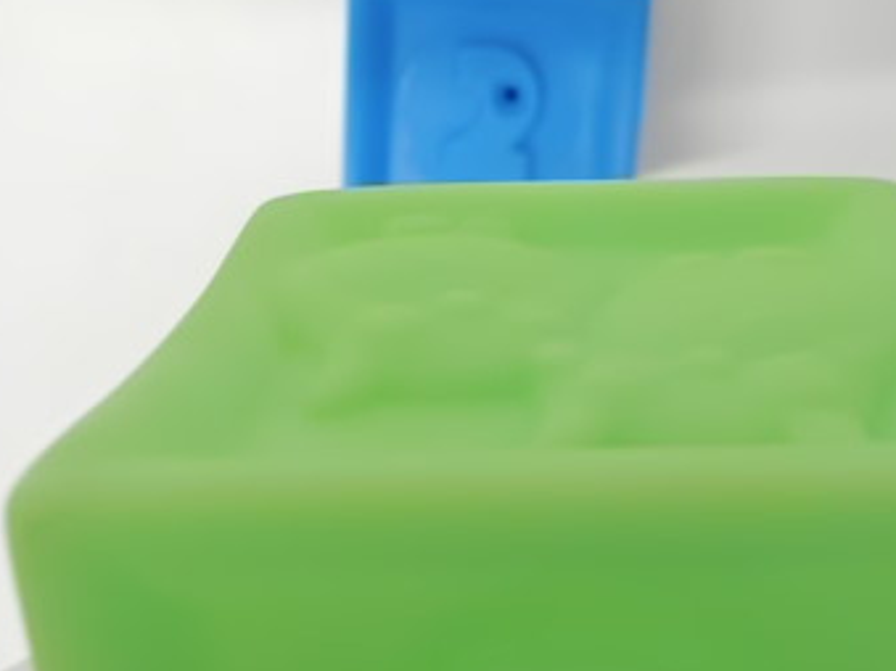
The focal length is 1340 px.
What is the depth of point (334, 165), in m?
0.298
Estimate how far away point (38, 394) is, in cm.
31.6
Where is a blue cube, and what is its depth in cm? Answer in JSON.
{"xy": [498, 51], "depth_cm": 24.0}
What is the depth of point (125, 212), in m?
0.303
